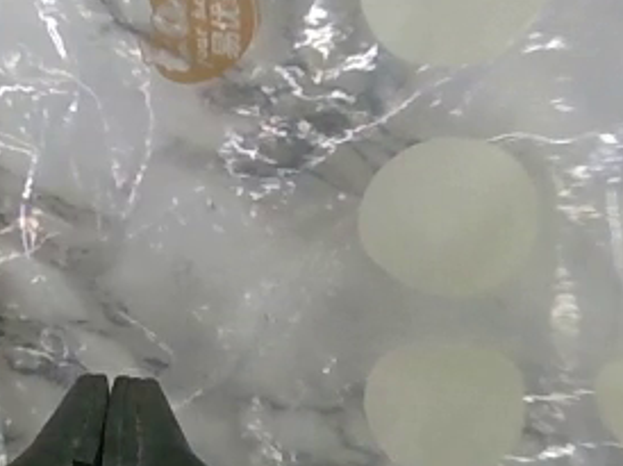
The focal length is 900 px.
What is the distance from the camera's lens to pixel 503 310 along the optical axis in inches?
8.39

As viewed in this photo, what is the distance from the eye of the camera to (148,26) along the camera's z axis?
0.583ft

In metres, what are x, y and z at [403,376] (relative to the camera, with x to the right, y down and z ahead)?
(0.020, 0.033, 0.208)

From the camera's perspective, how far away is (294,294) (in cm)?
19.6

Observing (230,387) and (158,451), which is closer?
(158,451)

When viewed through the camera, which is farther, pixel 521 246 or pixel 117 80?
pixel 521 246

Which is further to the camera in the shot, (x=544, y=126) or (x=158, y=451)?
(x=544, y=126)

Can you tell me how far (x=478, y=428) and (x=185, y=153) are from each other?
0.312ft

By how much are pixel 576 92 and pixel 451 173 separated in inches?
1.30

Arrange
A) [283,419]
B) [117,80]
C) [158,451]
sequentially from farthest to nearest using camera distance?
[283,419] → [117,80] → [158,451]

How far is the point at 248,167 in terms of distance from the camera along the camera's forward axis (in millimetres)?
189

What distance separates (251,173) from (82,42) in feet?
0.143

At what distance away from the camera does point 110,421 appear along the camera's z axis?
116mm

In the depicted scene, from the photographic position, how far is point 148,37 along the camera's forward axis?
17.8 cm

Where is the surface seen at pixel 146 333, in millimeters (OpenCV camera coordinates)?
(-35, 21, 187)

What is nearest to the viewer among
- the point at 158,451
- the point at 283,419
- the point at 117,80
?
the point at 158,451

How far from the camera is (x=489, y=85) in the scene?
0.666 ft

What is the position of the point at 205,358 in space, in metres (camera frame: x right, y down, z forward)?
(-0.023, 0.027, 0.192)

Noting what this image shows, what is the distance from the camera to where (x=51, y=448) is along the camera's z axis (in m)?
0.102

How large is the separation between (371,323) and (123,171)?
0.065 meters

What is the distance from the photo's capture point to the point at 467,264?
208mm

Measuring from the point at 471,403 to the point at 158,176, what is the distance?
0.091m

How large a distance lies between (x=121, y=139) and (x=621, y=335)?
12.6 centimetres
